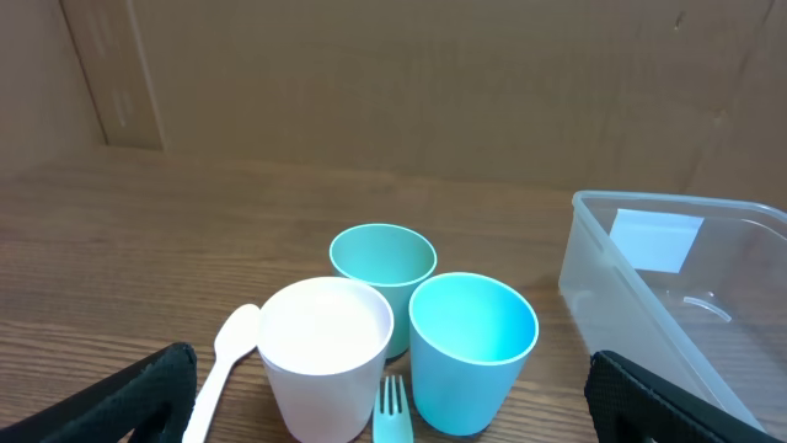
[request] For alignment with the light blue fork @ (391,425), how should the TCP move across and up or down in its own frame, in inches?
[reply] You'd move 0.1 in left and 6.2 in down.
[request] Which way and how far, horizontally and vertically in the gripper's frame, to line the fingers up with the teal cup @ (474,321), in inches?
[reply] The in-plane displacement from the gripper axis to the teal cup @ (474,321) amounts to 2.2 in right and 4.4 in down.
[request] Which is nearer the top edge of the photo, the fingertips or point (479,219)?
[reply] Point (479,219) is closer to the top edge than the fingertips.
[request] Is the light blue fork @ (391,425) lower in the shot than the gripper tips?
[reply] Yes.
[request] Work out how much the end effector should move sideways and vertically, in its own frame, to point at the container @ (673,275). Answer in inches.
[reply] Move the gripper 10.7 in right and 5.7 in down.
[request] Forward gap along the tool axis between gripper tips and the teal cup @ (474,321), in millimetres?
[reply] Approximately 150 mm.
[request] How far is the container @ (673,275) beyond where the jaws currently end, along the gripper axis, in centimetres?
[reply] Estimated 25.5 cm.
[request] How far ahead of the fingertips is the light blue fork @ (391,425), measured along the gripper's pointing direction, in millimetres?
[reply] Approximately 101 mm.
